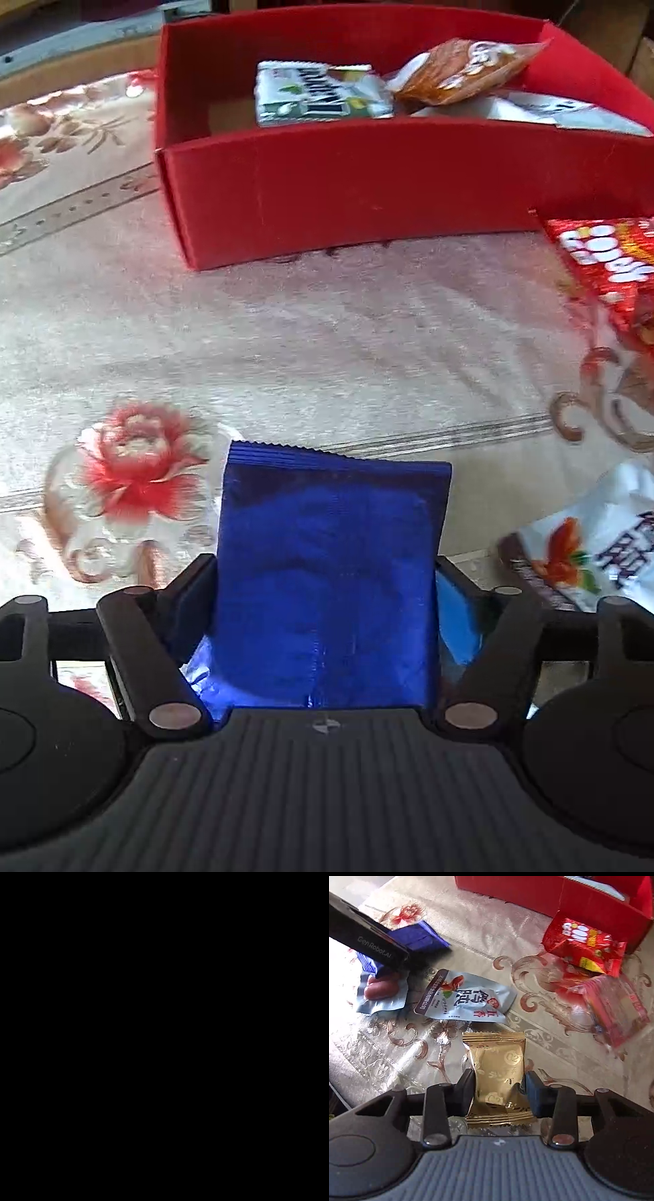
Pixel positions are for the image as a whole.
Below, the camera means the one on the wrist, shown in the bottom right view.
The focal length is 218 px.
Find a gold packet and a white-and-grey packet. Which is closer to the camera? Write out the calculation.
Gold packet: pixel (497, 1061), depth ≈ 14.6 cm
White-and-grey packet: pixel (465, 1000), depth ≈ 20.3 cm
Comparison: 14.6 < 20.3
Closer to the camera: gold packet
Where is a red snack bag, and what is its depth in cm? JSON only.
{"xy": [584, 945], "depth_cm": 20.9}
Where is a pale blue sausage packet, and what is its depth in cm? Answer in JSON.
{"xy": [384, 994], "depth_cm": 21.2}
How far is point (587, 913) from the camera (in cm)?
22.7
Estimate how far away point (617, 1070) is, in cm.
18.9
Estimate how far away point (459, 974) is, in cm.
22.2
